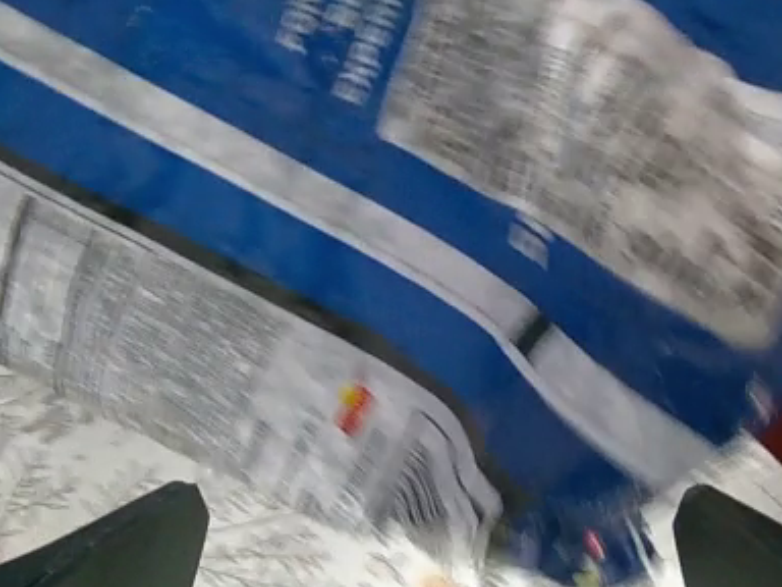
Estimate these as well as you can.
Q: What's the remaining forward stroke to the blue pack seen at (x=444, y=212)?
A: Around 65 mm to go.
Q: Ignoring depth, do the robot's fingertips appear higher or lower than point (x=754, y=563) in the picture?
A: In the picture, the robot's fingertips appear higher than point (x=754, y=563).
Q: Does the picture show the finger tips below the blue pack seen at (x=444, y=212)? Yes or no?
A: Yes.
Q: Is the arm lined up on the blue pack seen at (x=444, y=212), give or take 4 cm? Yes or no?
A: yes
